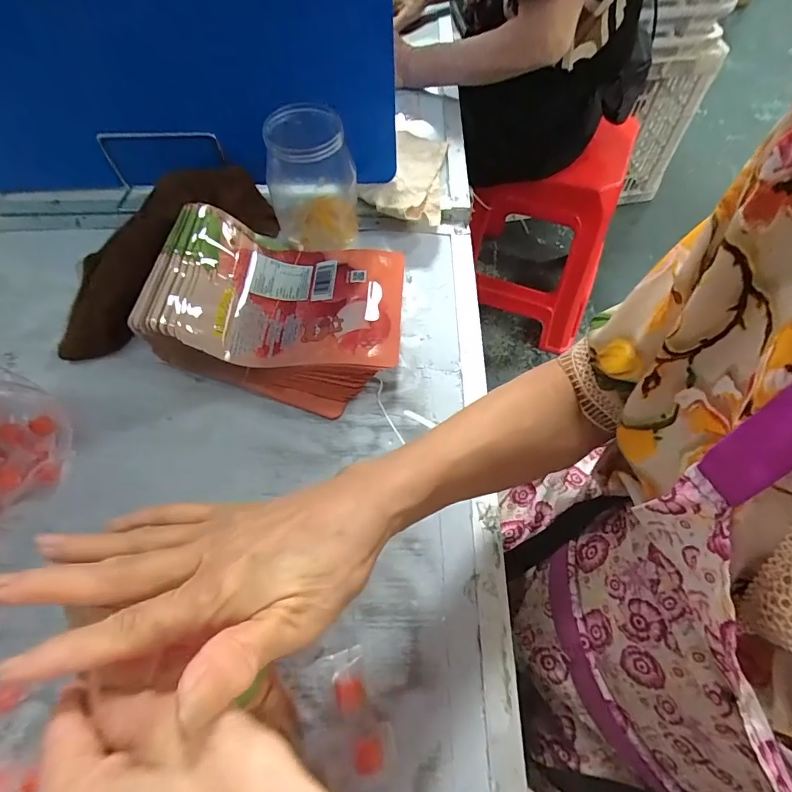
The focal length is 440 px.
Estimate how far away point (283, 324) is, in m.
0.414
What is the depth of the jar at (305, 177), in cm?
51.2
